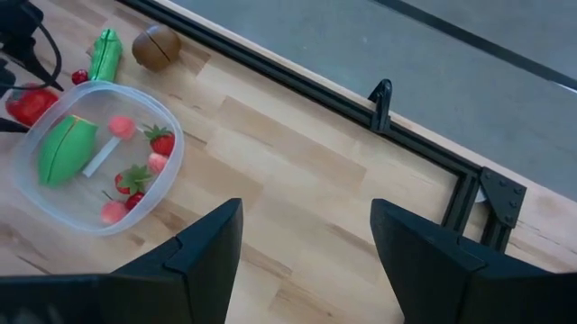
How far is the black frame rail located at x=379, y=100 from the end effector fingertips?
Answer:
0.326 meters
